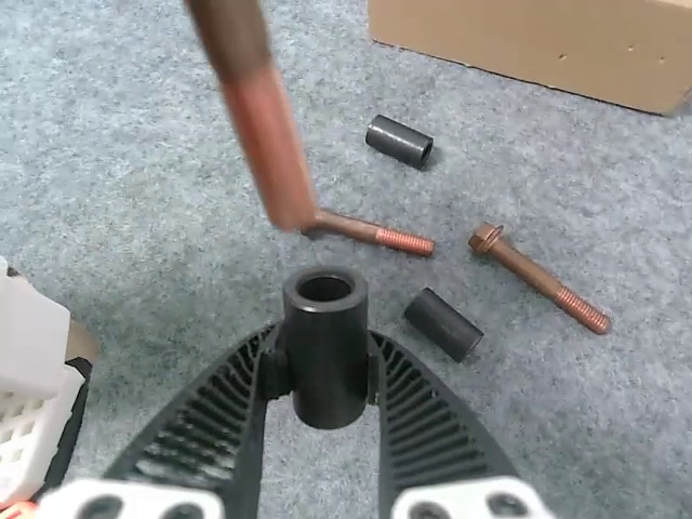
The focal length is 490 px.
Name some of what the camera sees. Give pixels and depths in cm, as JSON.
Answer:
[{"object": "black sleeve", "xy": [324, 335], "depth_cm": 10.9}]

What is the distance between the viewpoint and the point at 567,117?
0.28 metres

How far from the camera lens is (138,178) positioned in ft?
0.92

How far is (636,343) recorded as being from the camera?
22.9 cm

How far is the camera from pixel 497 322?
0.24 metres

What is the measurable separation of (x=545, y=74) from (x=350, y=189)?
0.13 m

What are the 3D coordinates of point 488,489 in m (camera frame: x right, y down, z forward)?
(0.020, 0.035, 0.075)

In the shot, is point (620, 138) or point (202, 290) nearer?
point (202, 290)

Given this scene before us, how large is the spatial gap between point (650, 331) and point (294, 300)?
196 millimetres

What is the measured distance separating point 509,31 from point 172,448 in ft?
0.89

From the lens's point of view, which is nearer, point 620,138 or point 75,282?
point 75,282

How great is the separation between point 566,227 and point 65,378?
0.25 meters

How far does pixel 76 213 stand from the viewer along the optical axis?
27.1 cm

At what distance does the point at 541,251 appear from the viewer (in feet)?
0.82

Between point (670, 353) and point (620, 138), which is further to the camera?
point (620, 138)

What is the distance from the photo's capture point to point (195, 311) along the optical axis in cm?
24.5

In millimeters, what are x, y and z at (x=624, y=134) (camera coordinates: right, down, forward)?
(152, -71, 278)

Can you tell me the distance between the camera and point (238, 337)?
0.782 feet
